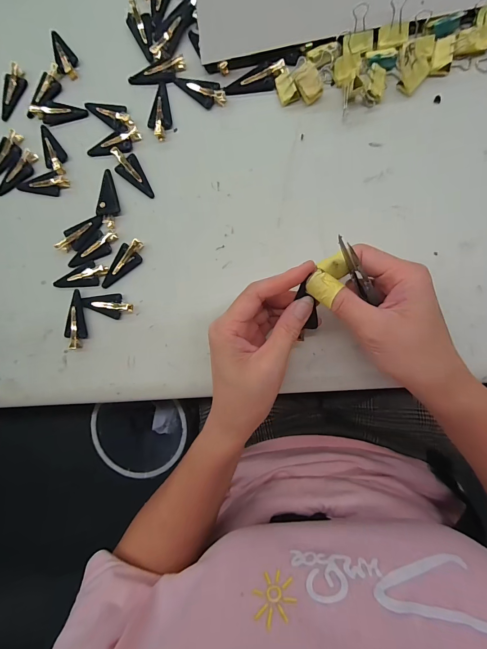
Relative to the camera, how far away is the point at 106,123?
1.061 feet

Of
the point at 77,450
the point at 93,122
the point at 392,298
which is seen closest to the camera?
the point at 392,298

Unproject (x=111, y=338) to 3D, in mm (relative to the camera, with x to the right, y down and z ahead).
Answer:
(-137, 14, 315)

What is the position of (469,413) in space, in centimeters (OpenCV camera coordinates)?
(16.0, 6.3, 21.5)

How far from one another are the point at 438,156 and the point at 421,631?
35.8 cm

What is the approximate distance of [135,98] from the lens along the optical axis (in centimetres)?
31.9

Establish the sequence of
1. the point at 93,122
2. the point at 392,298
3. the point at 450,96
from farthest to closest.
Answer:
the point at 93,122 > the point at 450,96 > the point at 392,298

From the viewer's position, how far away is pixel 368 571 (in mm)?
210

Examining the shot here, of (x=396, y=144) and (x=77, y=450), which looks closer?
(x=396, y=144)

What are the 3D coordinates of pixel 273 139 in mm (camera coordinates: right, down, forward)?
(30, -185, 303)

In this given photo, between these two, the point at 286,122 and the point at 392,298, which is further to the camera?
the point at 286,122

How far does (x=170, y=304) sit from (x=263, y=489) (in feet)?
0.79

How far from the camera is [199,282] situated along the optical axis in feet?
1.00

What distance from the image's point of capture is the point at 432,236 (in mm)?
276

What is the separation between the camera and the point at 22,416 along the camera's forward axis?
142.6 cm

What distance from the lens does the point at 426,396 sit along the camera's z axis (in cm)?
22.4

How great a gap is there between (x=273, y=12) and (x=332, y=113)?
11.7cm

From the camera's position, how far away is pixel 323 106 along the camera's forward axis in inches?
11.50

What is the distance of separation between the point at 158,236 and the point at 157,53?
18.9cm

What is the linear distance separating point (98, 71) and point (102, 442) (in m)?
0.82

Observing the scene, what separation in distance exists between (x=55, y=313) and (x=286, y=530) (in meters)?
0.31

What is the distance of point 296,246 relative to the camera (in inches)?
11.40
